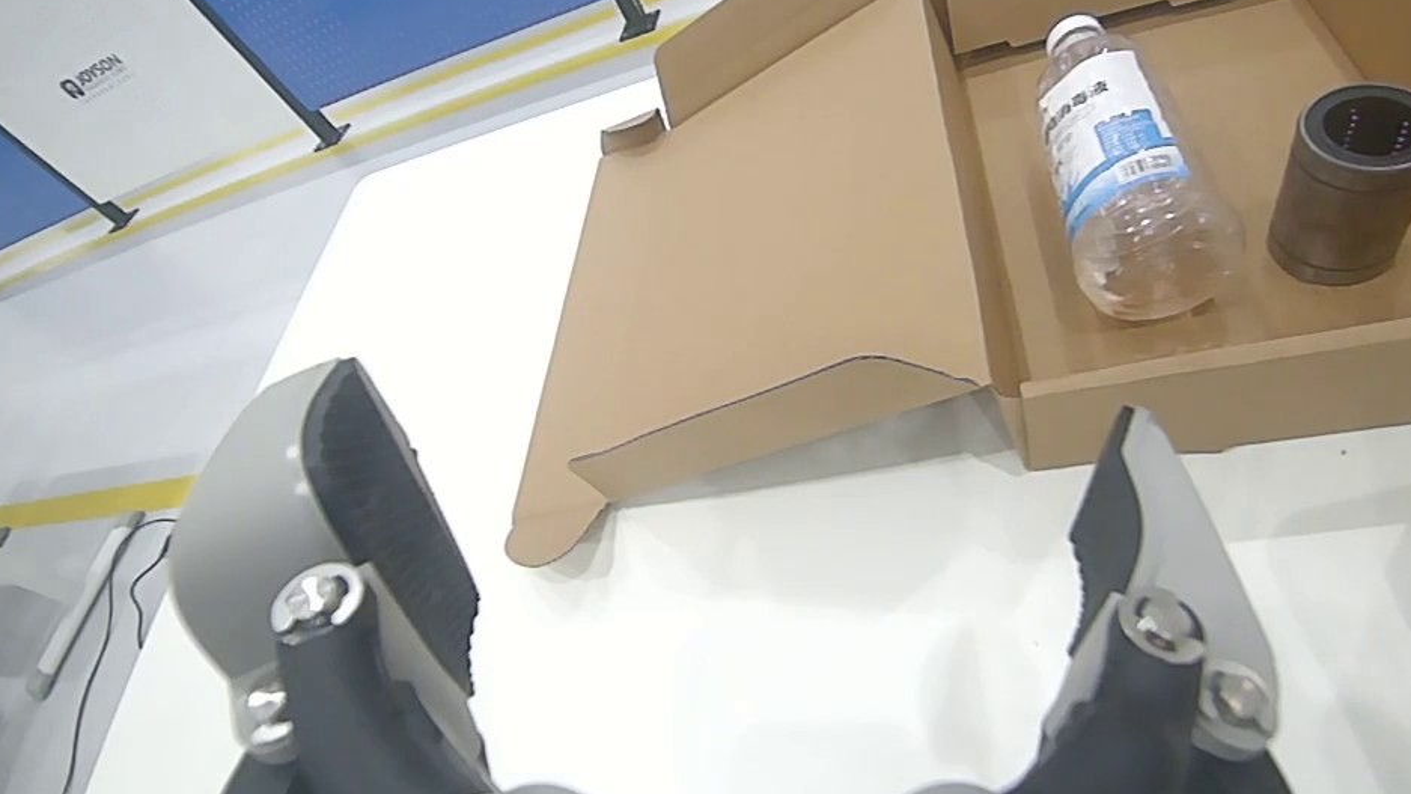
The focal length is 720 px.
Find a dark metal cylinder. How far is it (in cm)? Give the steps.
Position in the image: (1331, 192)
Edge pixels: (1307, 280), (1393, 86)
Span in pixels = √((1393 − 1307)² + (280 − 86)²) = 212 px
Physical span ≈ 8.3 cm
Distance = focal length × physical span / span in pixels = 720 × 8.3 / 212 = 28.2 cm
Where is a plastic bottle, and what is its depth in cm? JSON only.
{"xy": [1151, 237], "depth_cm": 29.2}
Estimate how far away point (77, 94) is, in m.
3.035
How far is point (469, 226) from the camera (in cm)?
58.9
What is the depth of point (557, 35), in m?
2.649
